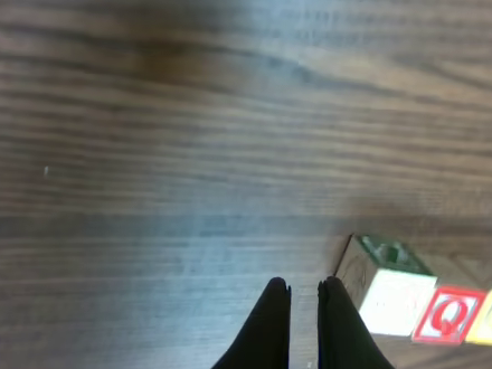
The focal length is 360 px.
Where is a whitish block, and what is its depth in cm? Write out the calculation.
Location: (389, 281)
Edge pixels: (339, 267), (425, 305)
Apparent size = sqrt((425 - 339)^2 + (305 - 267)^2) = 94 px
Physical size: about 4.1 cm
Distance = focal length * physical size / apparent size = 360 * 4.1 / 94 = 15.7 cm
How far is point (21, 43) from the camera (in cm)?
11.8
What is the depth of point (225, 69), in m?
0.135
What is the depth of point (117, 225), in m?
0.146
